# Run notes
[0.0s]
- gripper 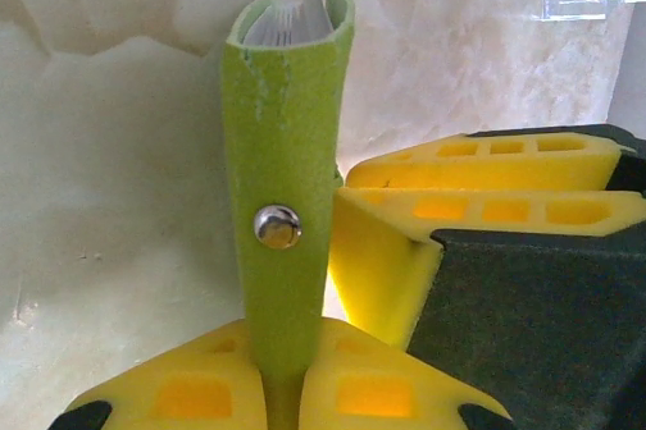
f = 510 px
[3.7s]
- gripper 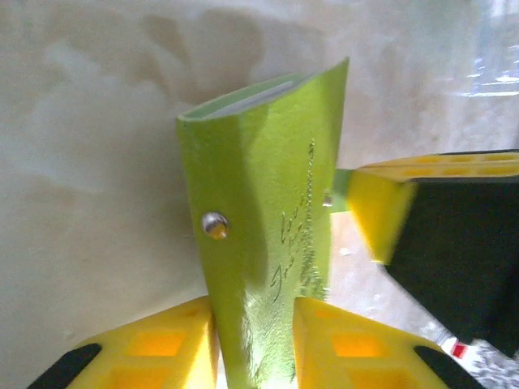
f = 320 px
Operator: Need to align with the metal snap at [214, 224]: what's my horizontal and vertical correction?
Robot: 0.9 cm left, 3.7 cm up
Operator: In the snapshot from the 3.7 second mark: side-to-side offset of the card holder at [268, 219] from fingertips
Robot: 0.3 cm right
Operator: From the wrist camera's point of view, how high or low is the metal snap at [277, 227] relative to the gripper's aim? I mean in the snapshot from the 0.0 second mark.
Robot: 3.8 cm up
